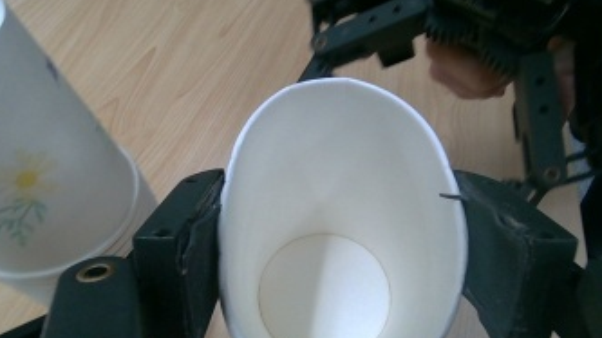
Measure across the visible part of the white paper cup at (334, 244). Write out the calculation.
Actual size ≈ 5.9 cm
Edge pixels: (221, 244), (465, 244)
Size in pixels = 465 − 221 = 244 px
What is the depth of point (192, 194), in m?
0.089
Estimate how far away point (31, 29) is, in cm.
37.7
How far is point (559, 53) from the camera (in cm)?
15.6
